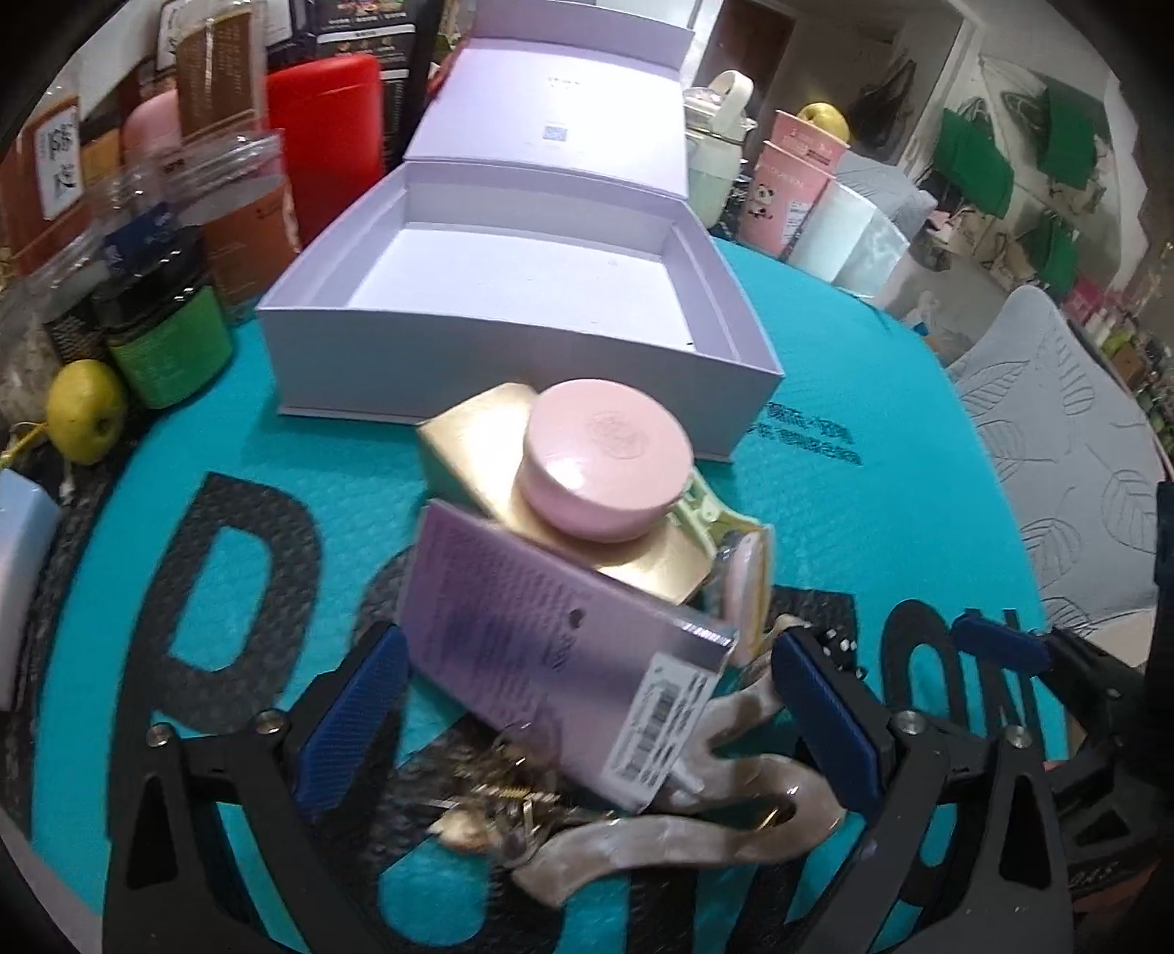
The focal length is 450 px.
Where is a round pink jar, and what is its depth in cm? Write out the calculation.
Pixel: (606, 470)
Edges: (523, 443), (688, 482)
Span in the image = sqrt((688 - 523)^2 + (482 - 443)^2) = 170 px
True span: about 4.7 cm
Distance = focal length * true span / span in the image = 450 * 4.7 / 170 = 12.4 cm
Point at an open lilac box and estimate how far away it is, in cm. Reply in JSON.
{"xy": [514, 368], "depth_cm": 16.8}
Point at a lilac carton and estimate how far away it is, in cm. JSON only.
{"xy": [544, 646], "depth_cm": 10.4}
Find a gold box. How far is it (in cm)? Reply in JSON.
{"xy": [485, 448], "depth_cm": 14.3}
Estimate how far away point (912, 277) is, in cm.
151.3
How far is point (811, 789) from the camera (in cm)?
9.9
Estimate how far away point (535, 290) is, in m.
0.265
